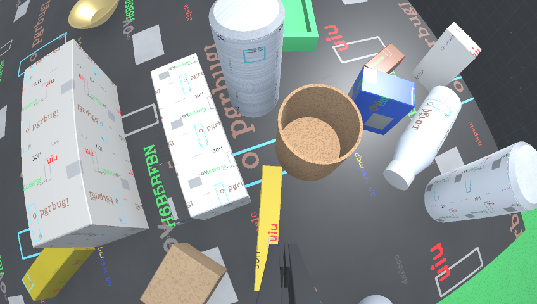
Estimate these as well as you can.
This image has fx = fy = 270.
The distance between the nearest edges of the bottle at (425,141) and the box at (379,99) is 0.5 inches.
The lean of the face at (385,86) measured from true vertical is 90°.
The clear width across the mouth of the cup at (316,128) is 2.5 inches.
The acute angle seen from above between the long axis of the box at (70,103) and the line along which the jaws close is 68°.
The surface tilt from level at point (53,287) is 90°.
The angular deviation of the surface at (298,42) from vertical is 0°.
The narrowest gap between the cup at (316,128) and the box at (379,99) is 0.4 inches.
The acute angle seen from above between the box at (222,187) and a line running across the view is 68°.
